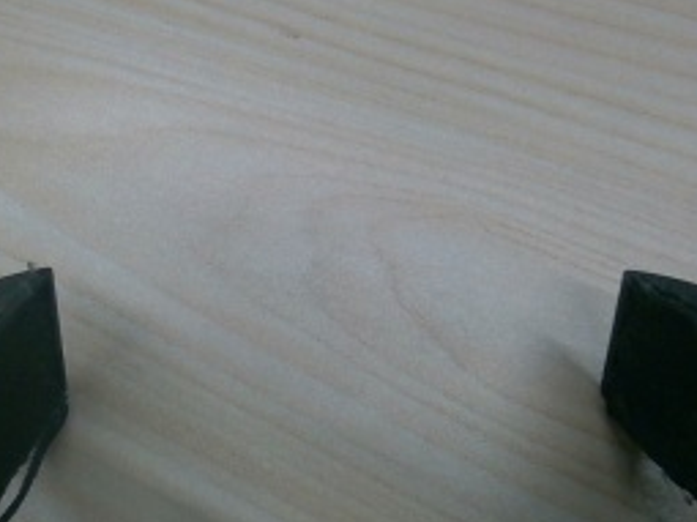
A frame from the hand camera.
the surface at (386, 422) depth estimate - 10.0 centimeters.
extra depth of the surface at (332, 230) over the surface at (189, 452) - 2.0 centimeters.
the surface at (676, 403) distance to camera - 7.9 centimeters.
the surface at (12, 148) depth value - 11.6 centimeters.
